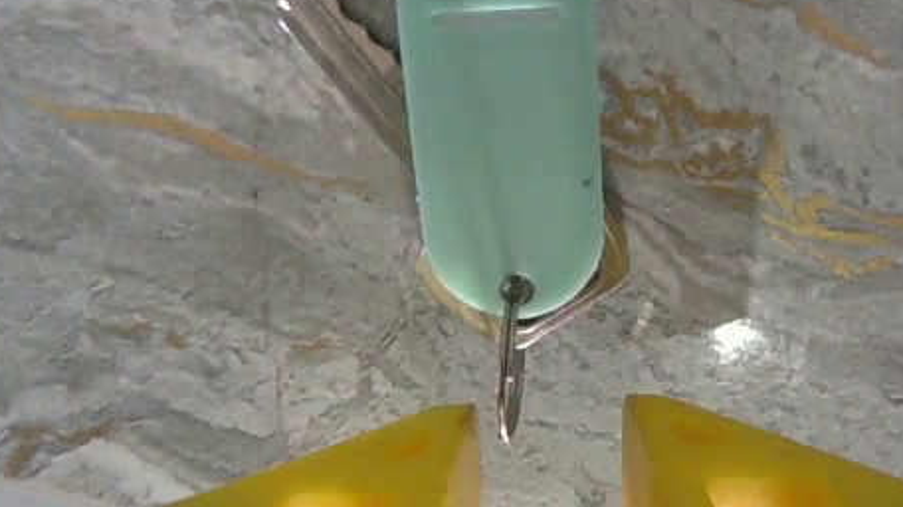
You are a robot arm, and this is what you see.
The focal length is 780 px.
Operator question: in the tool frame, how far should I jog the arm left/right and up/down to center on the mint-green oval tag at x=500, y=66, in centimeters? 0.6 cm left / 4.2 cm up
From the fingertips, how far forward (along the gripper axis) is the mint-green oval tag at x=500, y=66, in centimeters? 1.4 cm
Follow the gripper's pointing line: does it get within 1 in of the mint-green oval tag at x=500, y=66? No
